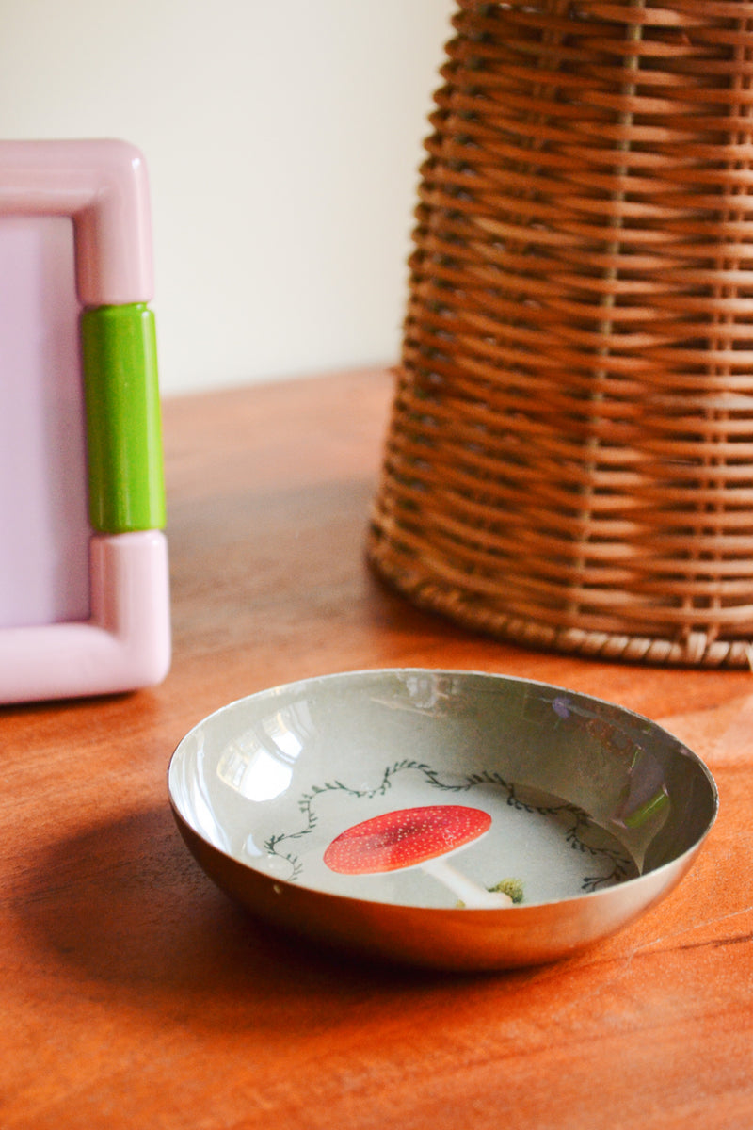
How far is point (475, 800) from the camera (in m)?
0.55
